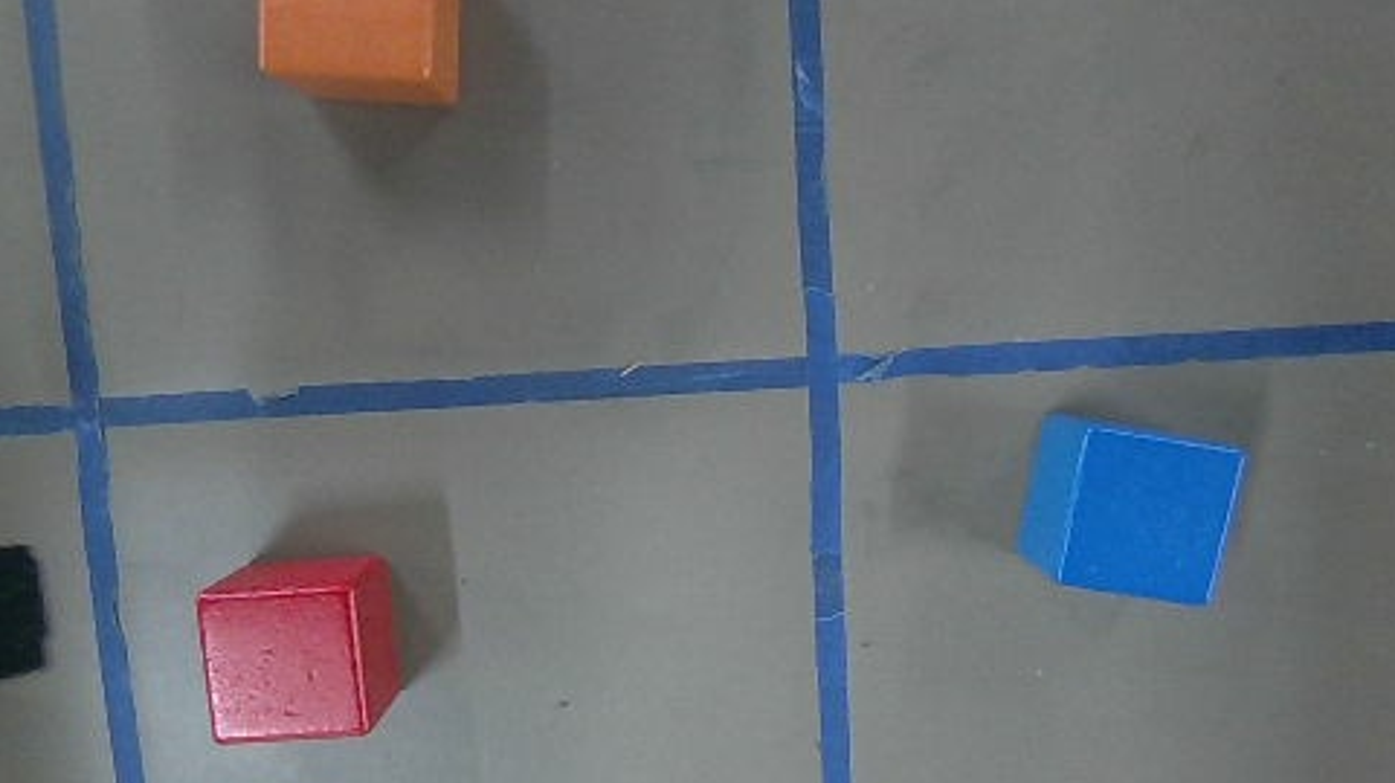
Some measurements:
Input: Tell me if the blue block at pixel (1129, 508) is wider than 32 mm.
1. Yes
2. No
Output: 1
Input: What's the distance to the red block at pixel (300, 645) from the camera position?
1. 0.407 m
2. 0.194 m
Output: 1
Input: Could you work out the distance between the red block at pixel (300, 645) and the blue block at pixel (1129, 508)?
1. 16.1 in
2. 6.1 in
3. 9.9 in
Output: 3
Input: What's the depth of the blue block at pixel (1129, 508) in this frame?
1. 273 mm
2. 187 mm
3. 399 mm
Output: 3
